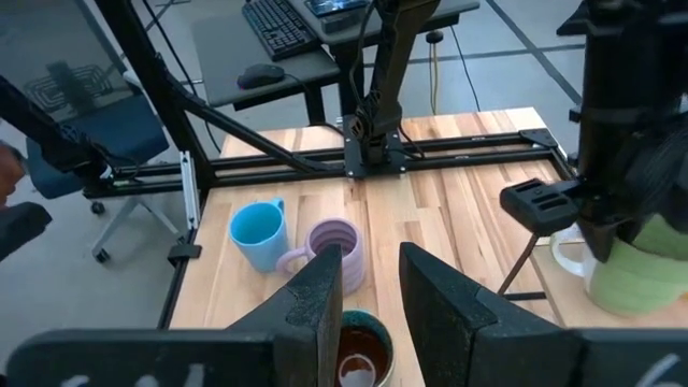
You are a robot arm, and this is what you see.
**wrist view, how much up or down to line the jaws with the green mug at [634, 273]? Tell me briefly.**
4.6 in down.

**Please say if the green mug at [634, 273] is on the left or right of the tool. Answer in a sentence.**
I'd say right.

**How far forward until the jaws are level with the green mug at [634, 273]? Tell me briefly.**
Roughly 6.6 in ahead of the tips.

